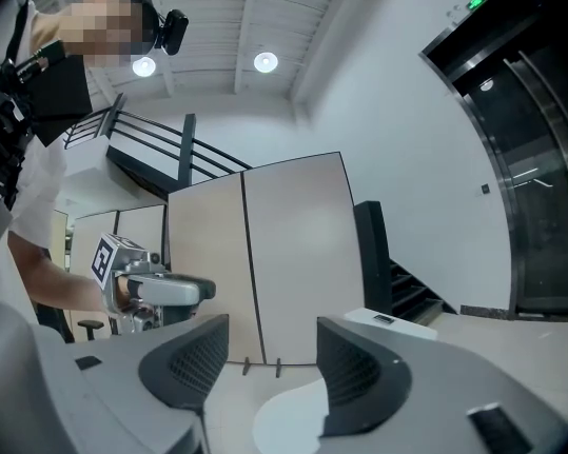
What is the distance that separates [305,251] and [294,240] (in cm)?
11.8

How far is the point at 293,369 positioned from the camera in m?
1.053

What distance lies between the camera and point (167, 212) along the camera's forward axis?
1.612 metres

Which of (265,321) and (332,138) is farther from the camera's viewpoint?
(332,138)

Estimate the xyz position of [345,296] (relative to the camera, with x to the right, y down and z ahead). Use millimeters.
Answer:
(485, 536, 1137)

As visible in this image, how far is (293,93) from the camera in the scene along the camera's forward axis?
4.266 m

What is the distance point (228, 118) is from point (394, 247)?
4681 millimetres

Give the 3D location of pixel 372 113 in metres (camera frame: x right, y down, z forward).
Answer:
(1.539, -1.977, 2.280)

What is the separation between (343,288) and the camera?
115.0cm

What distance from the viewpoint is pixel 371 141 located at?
2431mm

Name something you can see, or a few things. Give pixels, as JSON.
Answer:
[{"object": "lid", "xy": [288, 429]}]

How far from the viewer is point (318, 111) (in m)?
3.712

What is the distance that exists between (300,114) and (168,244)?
15.840 ft

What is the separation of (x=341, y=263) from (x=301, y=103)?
519.4 cm

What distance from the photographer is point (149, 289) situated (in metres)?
0.144

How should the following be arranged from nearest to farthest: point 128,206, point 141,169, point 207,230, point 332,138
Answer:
1. point 207,230
2. point 141,169
3. point 128,206
4. point 332,138

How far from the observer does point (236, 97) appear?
3.852 m

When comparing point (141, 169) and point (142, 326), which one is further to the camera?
point (141, 169)
